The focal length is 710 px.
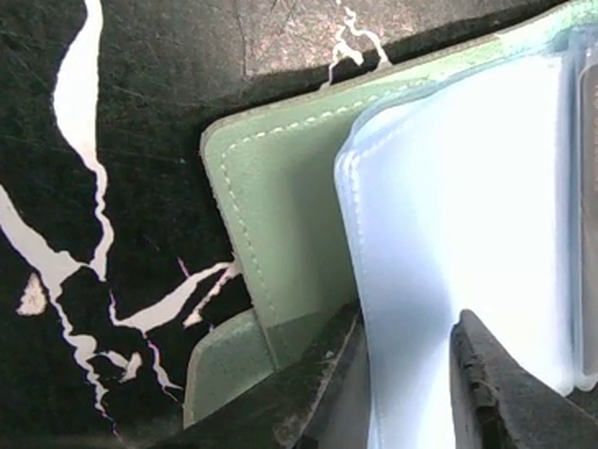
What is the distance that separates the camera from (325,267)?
14.4 centimetres

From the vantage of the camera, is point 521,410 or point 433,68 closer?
point 521,410

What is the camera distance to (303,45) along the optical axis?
0.124m

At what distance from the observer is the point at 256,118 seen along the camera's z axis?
125 mm

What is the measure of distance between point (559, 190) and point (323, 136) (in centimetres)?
5.8

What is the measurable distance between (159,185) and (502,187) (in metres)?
0.069

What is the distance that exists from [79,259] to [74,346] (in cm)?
1.8

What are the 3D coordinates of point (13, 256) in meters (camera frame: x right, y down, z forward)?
(-0.046, 0.005, 0.125)

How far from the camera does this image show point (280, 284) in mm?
142

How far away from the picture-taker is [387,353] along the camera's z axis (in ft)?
0.485

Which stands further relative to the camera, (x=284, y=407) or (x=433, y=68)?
(x=433, y=68)

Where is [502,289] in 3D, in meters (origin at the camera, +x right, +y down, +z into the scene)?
(0.046, 0.015, 0.156)

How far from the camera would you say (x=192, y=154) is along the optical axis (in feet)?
0.418

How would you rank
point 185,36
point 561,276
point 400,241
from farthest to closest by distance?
point 561,276 → point 400,241 → point 185,36

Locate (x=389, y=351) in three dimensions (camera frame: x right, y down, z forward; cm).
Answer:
(1.9, 2.7, 14.7)

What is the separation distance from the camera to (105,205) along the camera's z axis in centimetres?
12.6

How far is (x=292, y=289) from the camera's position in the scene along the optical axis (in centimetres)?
14.3

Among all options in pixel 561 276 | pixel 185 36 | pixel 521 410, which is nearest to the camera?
pixel 521 410

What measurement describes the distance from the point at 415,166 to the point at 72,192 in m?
0.060

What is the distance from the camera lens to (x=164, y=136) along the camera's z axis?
12.4 centimetres

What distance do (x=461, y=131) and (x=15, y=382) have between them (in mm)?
94

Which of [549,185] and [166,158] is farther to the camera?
[549,185]
